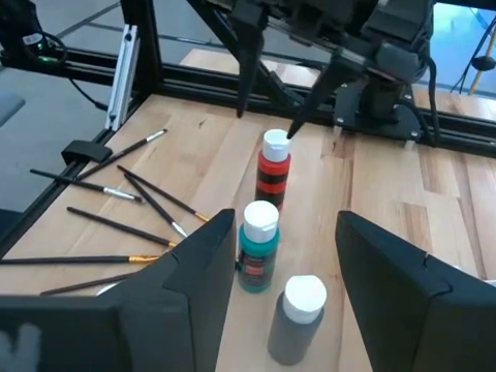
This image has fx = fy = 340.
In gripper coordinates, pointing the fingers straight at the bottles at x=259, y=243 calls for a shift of 1.1 centimeters to the left and 8.0 centimeters down.
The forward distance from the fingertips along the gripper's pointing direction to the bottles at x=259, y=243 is 14.0 centimeters.
